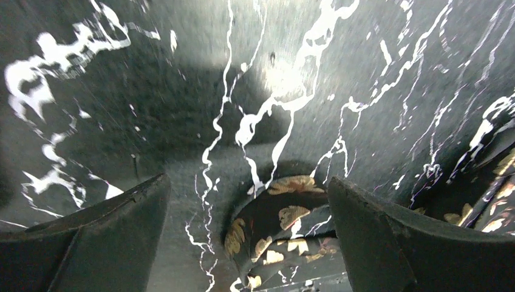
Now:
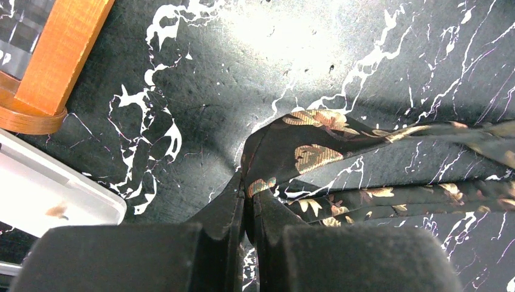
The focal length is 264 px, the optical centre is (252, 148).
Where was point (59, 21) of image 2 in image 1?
out of view
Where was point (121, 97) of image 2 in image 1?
[32, 183]
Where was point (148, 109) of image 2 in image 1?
[72, 183]
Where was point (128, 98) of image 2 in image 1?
[41, 182]
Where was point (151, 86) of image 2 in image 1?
[59, 160]
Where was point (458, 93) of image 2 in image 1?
[448, 26]
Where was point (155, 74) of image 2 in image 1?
[56, 148]
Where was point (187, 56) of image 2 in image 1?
[82, 114]
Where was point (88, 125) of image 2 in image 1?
[16, 221]
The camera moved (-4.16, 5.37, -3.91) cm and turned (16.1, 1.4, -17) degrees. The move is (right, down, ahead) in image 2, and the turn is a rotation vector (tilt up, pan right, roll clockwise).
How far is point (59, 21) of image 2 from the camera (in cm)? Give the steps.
Match in image 1: out of view, so can't triangulate
Depth ≈ 12.9 cm
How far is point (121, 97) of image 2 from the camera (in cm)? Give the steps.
Match in image 1: (32, 183)
Lens distortion: small
Corrected for the turn = (32, 183) rotated by (-16.1, -1.4, 17) degrees = (-1, 190)
Shift in x = -1 − 121 = -122 px
Pixels from centre = -1 − 252 = -253 px
Depth = (focal length × move right − pixels from centre × move ahead) ÷ shift = (264 × (-4.16) − (-253) × (-3.91)) ÷ (-122) = (-1098.24 − 989.23) ÷ (-122) = -2087.47 ÷ (-122) = 17.1 cm
